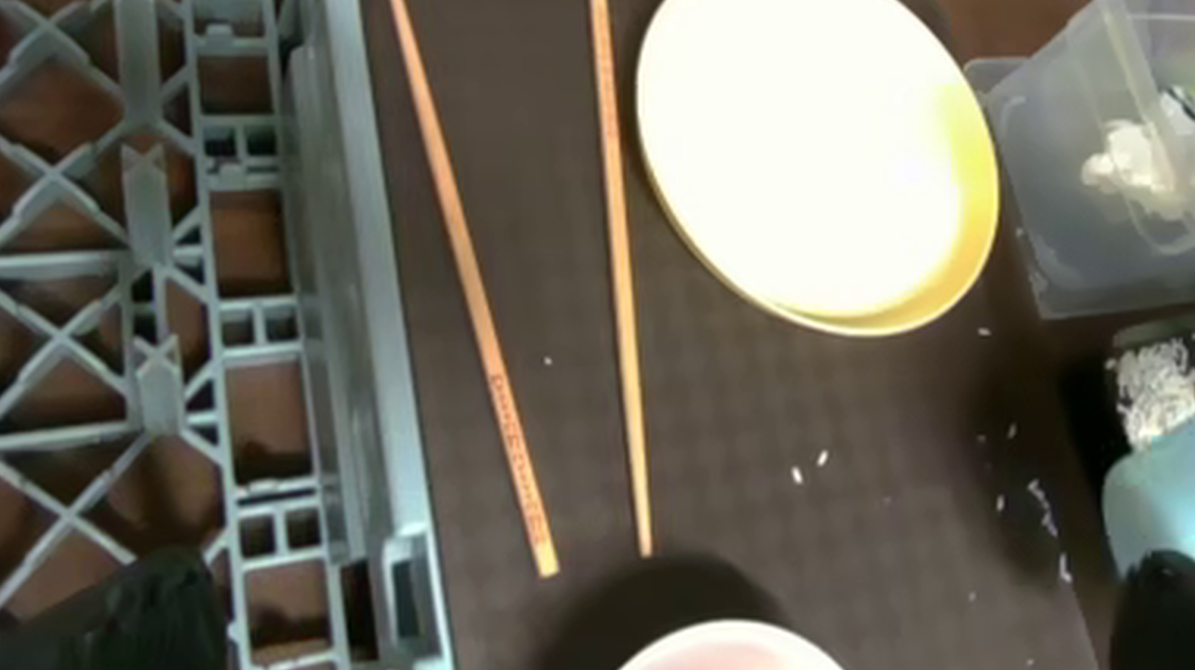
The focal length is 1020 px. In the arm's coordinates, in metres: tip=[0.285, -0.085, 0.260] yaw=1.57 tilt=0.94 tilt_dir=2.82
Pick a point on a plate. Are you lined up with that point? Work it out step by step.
Plate: at (821, 158)
Going straight down, the gripper lands at: (315, 660)
Gap right in the image: about 0.193 m
Gap up in the image: about 0.218 m
Image right, in the arm's axes = (cos(yaw), sin(yaw)) = (cos(1.57), sin(1.57)) = (0.001, 1.000)
Image up, in the arm's axes = (-sin(yaw), cos(yaw)) = (-1.000, 0.001)
Move = gap right * image right + gap up * image up = 0.193 * (0.001, 1.000) + 0.218 * (-1.000, 0.001) = (-0.218, 0.193) m
New position = tip + move = (0.285, -0.085) + (-0.218, 0.193) = (0.067, 0.108) m
Distance to move = sqrt((-0.218)^2 + 0.193^2) = 0.291 m
Lined up (within 0.02 m)? 0.291 >= 0.02, so no
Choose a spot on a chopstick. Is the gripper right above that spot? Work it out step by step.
Chopstick: at (405, 26)
Going straight down, the gripper lands at: (315, 660)
Gap right in the image: about 0.002 m
Gap up in the image: about 0.234 m
Image right, in the arm's axes = (cos(yaw), sin(yaw)) = (cos(1.57), sin(1.57)) = (0.001, 1.000)
Image up, in the arm's axes = (-sin(yaw), cos(yaw)) = (-1.000, 0.001)
Move = gap right * image right + gap up * image up = 0.002 * (0.001, 1.000) + 0.234 * (-1.000, 0.001) = (-0.234, 0.002) m
New position = tip + move = (0.285, -0.085) + (-0.234, 0.002) = (0.051, -0.083) m
Distance to move = sqrt((-0.234)^2 + 0.002^2) = 0.234 m
Lined up (within 0.02 m)? 0.234 >= 0.02, so no
